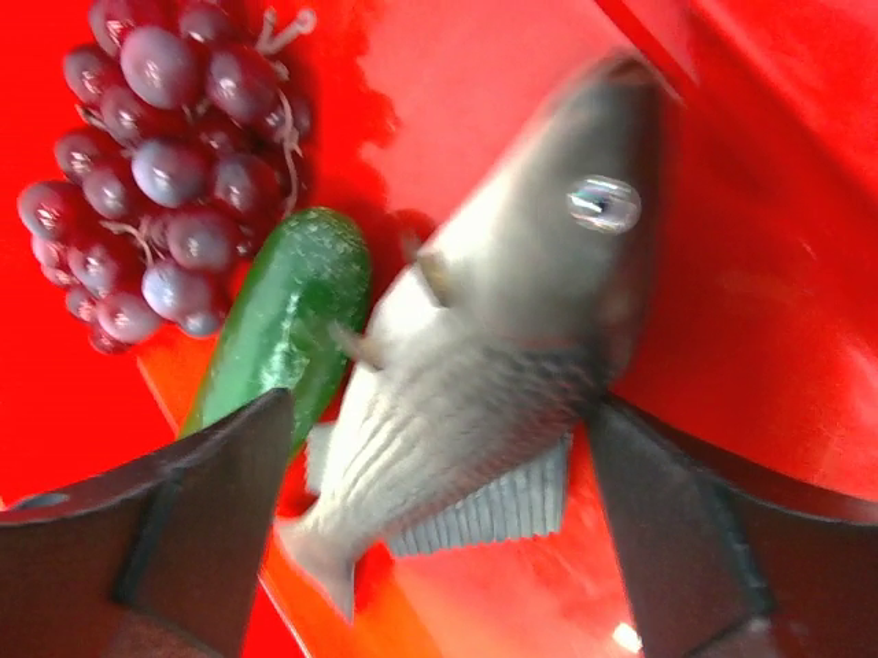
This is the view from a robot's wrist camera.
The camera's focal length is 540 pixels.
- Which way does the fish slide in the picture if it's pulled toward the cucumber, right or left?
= left
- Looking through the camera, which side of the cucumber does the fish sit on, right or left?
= right
